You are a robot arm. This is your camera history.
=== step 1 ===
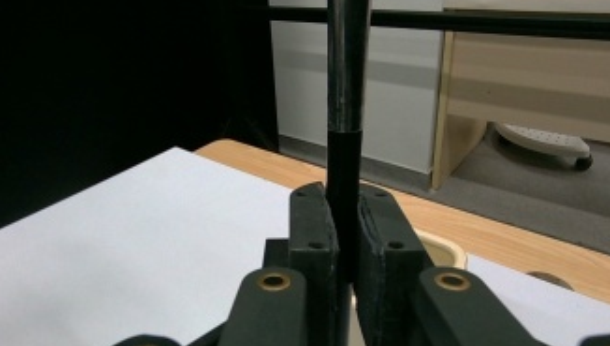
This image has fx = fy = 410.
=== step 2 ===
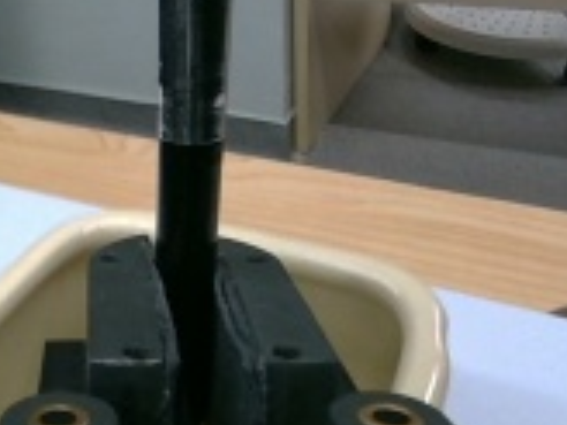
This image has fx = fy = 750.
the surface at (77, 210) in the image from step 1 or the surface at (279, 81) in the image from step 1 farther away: The surface at (279, 81) in the image from step 1.
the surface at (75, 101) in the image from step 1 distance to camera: 1.193 metres.
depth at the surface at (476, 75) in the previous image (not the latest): 1.350 metres.
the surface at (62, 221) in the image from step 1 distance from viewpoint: 0.501 metres.
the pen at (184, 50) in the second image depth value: 0.082 metres.
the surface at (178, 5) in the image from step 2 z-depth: 0.080 metres.
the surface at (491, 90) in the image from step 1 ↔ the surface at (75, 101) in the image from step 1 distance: 1.290 metres.
